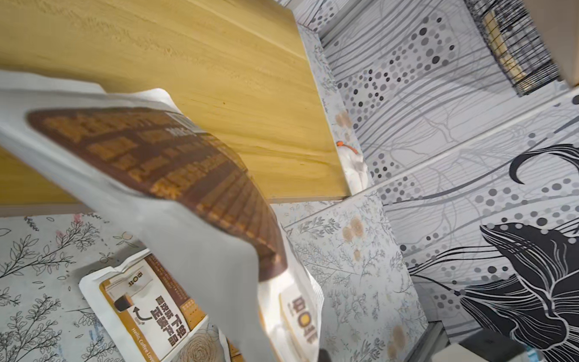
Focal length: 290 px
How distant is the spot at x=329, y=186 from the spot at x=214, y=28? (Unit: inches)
roughly 5.6 inches
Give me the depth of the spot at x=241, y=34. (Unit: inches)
roughly 9.5 inches
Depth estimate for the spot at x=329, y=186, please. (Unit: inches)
roughly 9.8 inches
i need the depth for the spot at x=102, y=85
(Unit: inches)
roughly 5.8 inches
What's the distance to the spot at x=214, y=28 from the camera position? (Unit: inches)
roughly 8.7 inches
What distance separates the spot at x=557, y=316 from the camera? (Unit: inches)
roughly 20.6 inches
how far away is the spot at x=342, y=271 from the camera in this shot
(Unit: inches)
roughly 18.7 inches
